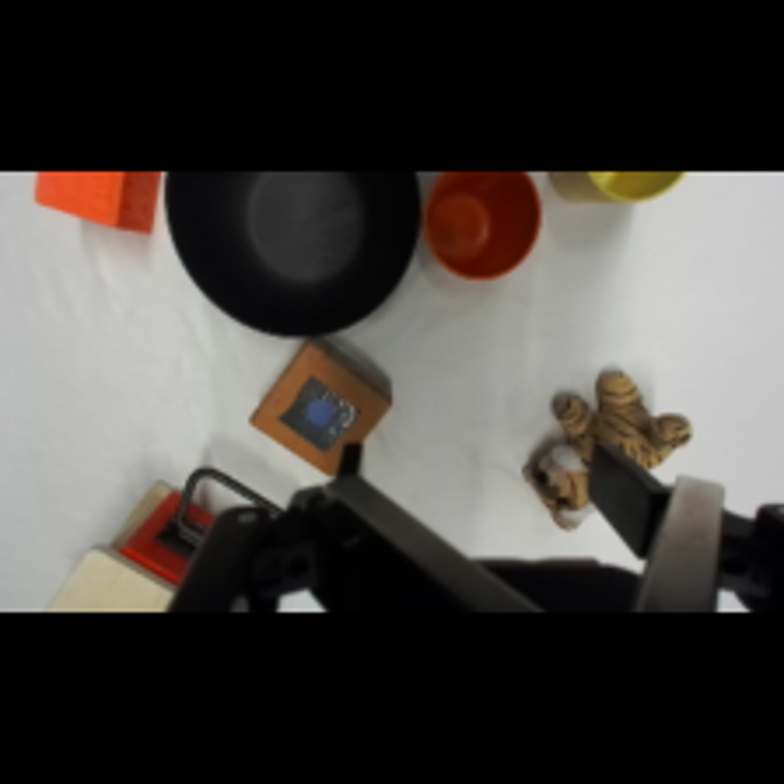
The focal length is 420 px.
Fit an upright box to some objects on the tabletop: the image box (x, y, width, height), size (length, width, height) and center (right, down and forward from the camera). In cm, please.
- tiger plush toy: [525, 371, 168, 161], [13.4, 8.2, 7.4], [18.0, 4.8, 38.1] cm

